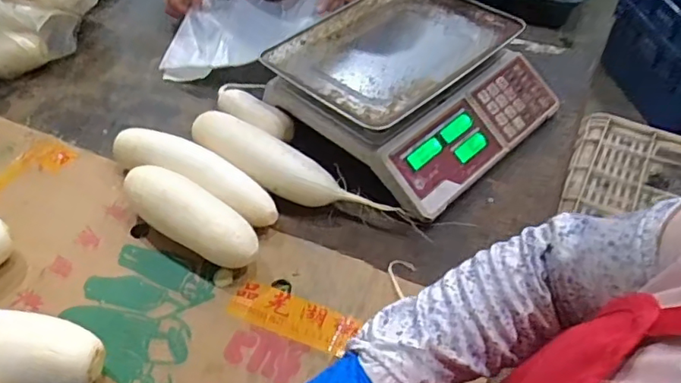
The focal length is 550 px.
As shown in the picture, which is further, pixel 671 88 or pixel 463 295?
pixel 671 88

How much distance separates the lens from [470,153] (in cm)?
73.7

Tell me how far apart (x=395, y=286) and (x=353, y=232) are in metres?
0.096

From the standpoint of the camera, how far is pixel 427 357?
14.96 inches

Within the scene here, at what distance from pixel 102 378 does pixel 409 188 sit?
0.404m

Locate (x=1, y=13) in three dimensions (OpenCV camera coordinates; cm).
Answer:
(-53.7, -28.2, 85.7)

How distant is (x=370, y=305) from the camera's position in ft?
2.019

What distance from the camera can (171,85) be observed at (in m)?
0.892

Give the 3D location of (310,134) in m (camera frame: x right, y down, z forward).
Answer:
(-0.042, -0.078, 0.764)

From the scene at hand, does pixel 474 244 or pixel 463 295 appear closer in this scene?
pixel 463 295

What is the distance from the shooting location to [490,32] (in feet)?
2.653

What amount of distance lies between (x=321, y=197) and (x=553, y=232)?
1.149 feet

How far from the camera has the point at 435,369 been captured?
1.263ft

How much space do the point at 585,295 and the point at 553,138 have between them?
18.91 inches

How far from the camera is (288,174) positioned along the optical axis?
0.702m

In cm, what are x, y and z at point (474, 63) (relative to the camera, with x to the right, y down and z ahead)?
(18.4, -17.6, 76.8)

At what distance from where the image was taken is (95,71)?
0.919 meters

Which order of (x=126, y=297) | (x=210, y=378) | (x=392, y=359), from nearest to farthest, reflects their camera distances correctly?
1. (x=392, y=359)
2. (x=210, y=378)
3. (x=126, y=297)

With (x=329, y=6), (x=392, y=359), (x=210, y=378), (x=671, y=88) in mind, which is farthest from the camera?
(x=671, y=88)

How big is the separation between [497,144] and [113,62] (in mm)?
646

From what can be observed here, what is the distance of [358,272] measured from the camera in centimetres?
64.6

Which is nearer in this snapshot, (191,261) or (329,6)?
(191,261)

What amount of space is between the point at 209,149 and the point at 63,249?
21.9 centimetres
